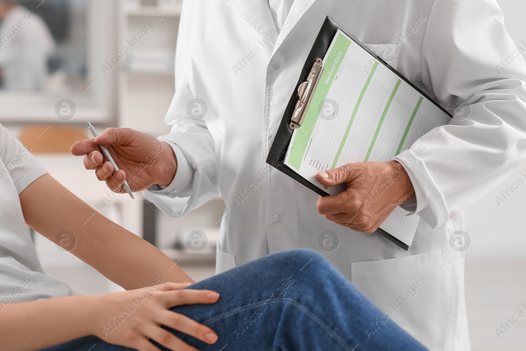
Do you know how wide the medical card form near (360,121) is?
19.8 cm.

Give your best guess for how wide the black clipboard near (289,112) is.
21.3 cm.

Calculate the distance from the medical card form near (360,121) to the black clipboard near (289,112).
11.0 cm.

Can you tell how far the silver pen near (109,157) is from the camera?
91.9 cm.

